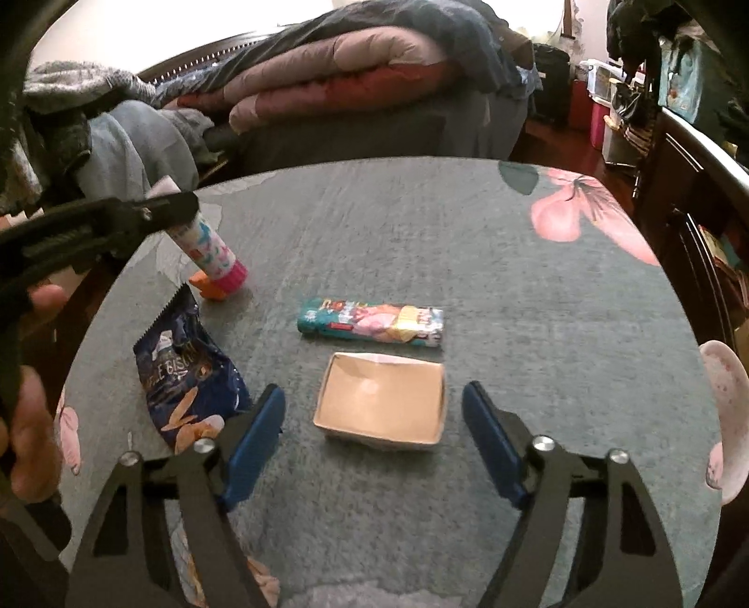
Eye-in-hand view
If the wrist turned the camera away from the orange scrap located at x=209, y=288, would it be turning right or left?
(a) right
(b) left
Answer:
(a) right
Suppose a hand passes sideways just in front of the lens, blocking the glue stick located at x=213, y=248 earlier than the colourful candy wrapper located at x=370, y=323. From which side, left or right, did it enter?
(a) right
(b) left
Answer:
(b) left
